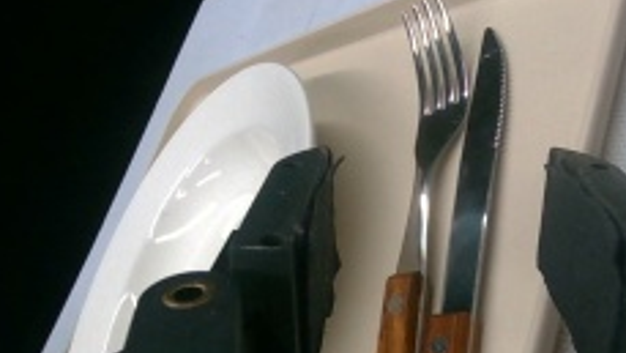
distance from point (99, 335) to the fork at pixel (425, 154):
210 millimeters.
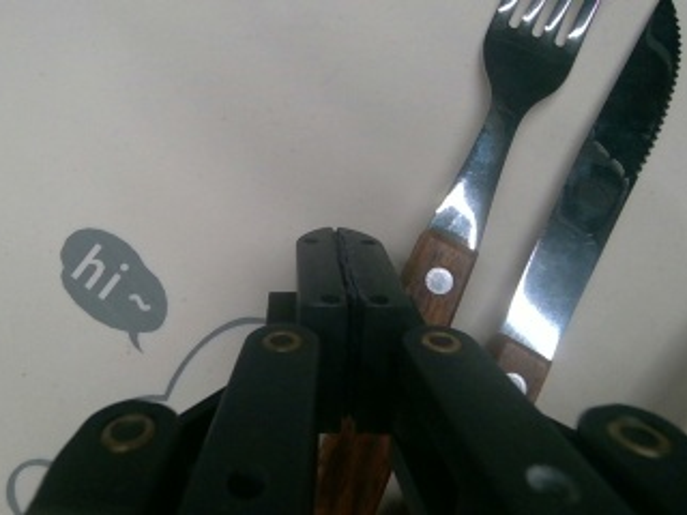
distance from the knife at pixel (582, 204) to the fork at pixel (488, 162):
24 millimeters.
